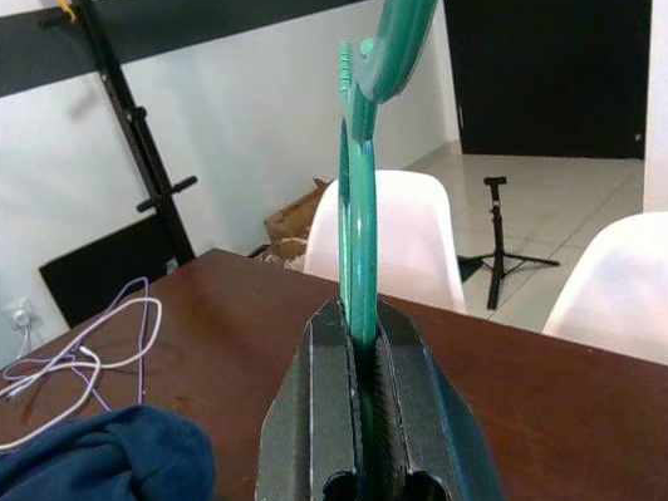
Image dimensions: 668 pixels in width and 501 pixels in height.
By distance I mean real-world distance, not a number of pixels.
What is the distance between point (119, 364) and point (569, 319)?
544mm

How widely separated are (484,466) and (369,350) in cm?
2.7

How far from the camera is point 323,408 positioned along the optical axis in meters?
0.072

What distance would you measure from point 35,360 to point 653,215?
2.657 ft

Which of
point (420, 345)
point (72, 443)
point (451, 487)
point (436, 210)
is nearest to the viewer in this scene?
point (451, 487)

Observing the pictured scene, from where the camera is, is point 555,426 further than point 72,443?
Yes

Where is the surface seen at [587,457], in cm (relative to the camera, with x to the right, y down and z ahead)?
(17.8, 14.6, 36.1)

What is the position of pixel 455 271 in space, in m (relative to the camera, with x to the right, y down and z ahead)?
(0.165, 0.029, 0.698)

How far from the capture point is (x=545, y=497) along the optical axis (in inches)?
13.38

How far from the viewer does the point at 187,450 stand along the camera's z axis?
330 mm

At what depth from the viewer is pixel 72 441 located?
29.4 cm

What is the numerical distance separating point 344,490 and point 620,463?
364 millimetres

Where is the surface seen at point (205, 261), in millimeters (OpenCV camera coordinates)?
(-228, 19, 878)

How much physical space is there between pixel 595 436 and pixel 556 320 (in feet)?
0.649

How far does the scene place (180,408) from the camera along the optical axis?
0.527 metres

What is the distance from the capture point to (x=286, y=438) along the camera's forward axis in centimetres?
7.1

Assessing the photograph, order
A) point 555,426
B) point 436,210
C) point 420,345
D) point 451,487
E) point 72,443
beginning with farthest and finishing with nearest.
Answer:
point 436,210, point 555,426, point 72,443, point 420,345, point 451,487

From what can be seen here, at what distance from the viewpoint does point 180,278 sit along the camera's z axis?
84.5 cm

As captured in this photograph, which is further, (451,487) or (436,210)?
(436,210)

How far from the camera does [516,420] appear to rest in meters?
0.406

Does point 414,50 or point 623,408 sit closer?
point 414,50

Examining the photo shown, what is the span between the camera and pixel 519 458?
372 mm

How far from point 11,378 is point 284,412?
30.26 inches
